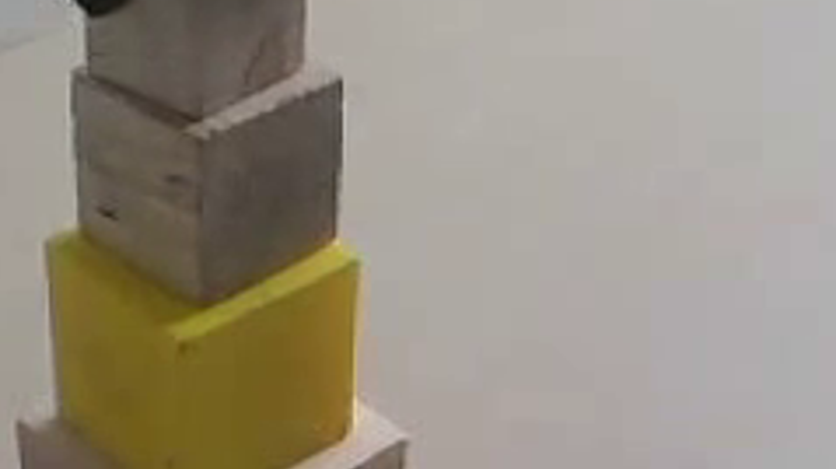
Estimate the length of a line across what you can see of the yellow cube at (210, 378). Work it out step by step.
Actual size: about 8.1 cm
Opposite edges: (56, 373), (353, 384)
Apparent size = sqrt((353 - 56)^2 + (384 - 373)^2) = 297 px
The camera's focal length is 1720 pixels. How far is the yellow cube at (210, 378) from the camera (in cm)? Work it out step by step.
Distance = focal length * actual size / apparent size = 1720 * 8.1 / 297 = 46.9 cm
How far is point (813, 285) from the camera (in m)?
0.670
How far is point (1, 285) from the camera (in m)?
0.680
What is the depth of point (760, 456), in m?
0.588
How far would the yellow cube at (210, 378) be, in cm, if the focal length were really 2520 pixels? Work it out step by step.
Distance = focal length * actual size / apparent size = 2520 * 8.1 / 297 = 68.7 cm
